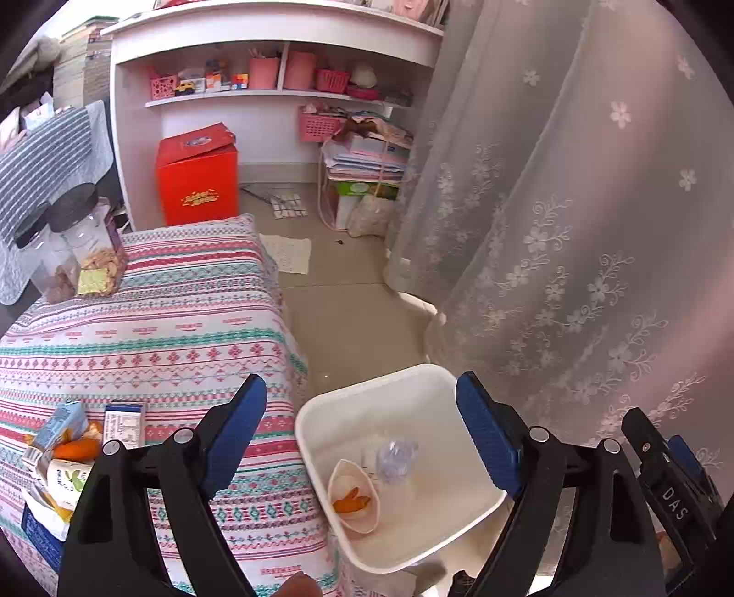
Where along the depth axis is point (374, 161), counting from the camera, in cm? It's roughly 78.2 centimetres from the lens.
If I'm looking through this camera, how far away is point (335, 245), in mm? About 922 millimetres.
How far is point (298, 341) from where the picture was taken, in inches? Looks like 26.1 inches.
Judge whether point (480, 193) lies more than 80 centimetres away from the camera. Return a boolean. False
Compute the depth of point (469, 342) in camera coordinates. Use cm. Roughly 53.3 centimetres.
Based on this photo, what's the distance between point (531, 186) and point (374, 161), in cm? Around 56.3 centimetres, point to point.
